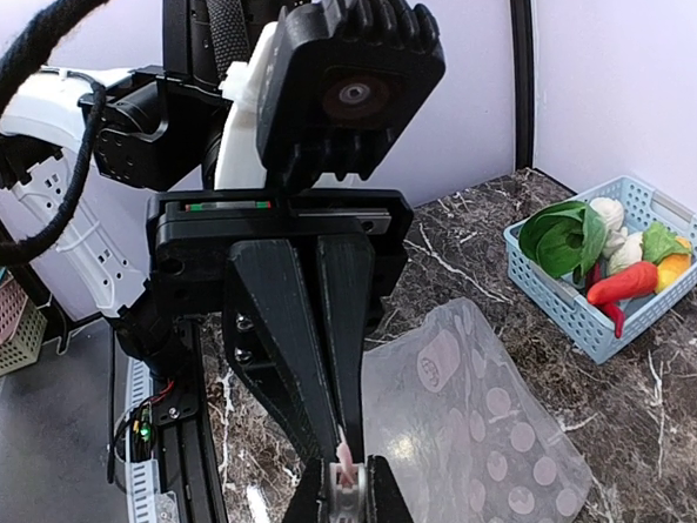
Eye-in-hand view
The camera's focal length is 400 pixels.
- Measure how much further back the spot at (x=202, y=336) is relative to the spot at (x=214, y=152).
- 0.388 m
- Depth of the spot at (x=101, y=167) from the viewer?
- 0.224 m
- Quick sanity check: the spot at (x=140, y=64) more than 0.23 m out from the camera? (Y/N)
- Y
- what depth is the spot at (x=456, y=64) at
- 0.656 m
- What is the depth value of the spot at (x=495, y=415)?
- 0.395 m
- Estimate the distance from the camera to the spot at (x=549, y=446).
- 0.352 m
